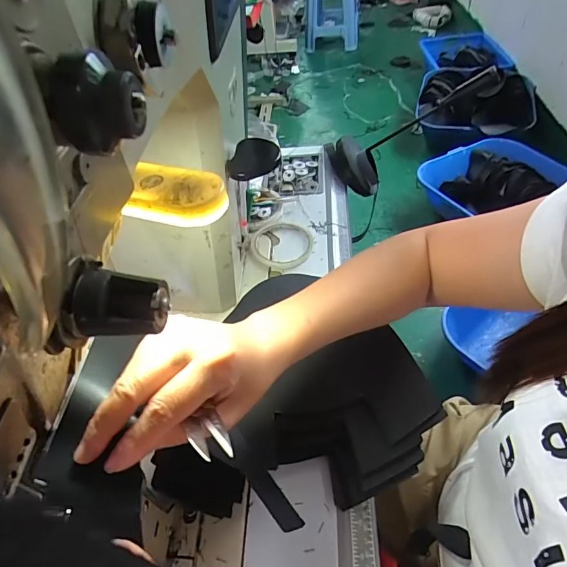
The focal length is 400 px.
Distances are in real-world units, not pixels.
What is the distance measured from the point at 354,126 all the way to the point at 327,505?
7.371 ft

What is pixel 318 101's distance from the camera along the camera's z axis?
2.519 metres

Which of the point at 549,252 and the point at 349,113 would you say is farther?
the point at 349,113

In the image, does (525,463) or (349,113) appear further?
(349,113)

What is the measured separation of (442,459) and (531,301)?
0.806ft

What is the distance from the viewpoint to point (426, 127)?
1.952 metres

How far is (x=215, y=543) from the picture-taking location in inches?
13.44

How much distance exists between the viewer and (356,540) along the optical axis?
34.5 cm

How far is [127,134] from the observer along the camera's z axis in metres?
0.096

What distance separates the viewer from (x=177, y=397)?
20.5 cm

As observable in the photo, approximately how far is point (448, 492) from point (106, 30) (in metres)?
0.488

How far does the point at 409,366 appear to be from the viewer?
40.8 centimetres

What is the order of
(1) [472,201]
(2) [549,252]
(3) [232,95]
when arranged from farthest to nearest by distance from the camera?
(1) [472,201] > (3) [232,95] > (2) [549,252]

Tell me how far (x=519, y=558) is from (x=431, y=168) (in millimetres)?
1599

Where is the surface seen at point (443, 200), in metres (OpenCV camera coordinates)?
(0.655, -0.338, 1.632)

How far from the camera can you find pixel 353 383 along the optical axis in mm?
398

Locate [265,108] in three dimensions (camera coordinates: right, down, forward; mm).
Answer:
(-113, -1078, 2487)

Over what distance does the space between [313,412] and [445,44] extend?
2.749 meters

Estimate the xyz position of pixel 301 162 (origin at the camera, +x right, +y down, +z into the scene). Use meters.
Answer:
(0.031, -0.212, 0.705)

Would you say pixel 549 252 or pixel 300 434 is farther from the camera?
pixel 300 434

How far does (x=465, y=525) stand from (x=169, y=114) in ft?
1.409

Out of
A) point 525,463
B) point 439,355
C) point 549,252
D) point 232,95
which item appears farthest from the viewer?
point 439,355

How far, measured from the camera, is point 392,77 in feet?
7.811
